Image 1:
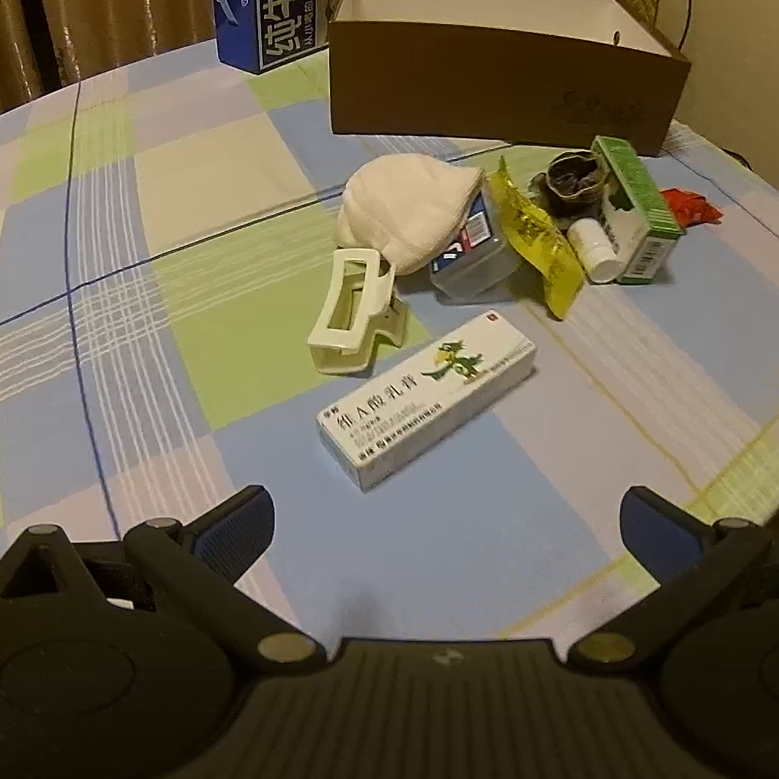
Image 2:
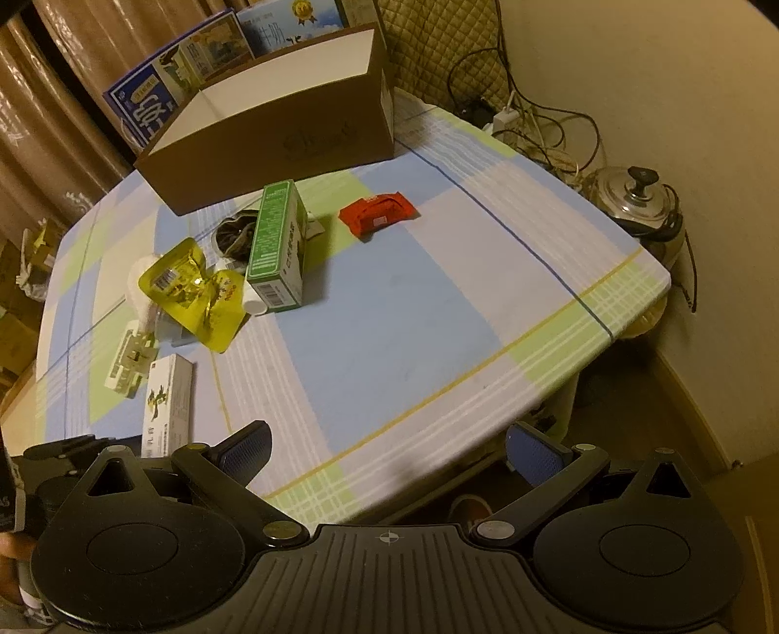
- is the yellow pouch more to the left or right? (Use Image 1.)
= right
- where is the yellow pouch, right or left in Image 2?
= left
